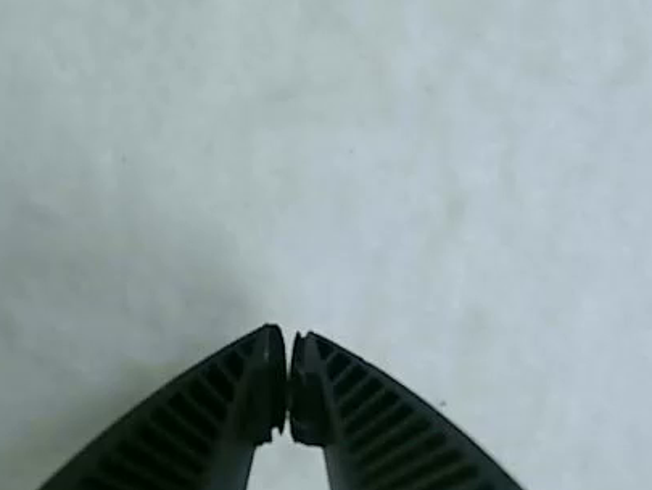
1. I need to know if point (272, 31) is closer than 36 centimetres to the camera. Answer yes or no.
Yes.
